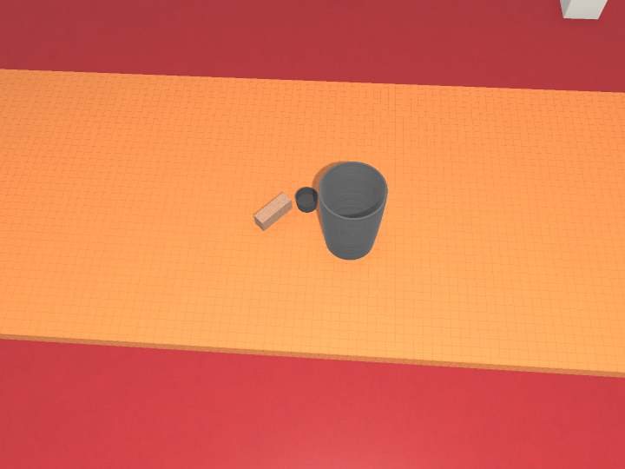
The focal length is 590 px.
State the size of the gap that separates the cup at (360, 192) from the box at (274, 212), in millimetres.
69 millimetres
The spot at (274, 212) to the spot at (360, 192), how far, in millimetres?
146 millimetres
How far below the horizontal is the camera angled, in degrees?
61°
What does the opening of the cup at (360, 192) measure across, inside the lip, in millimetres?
94 millimetres
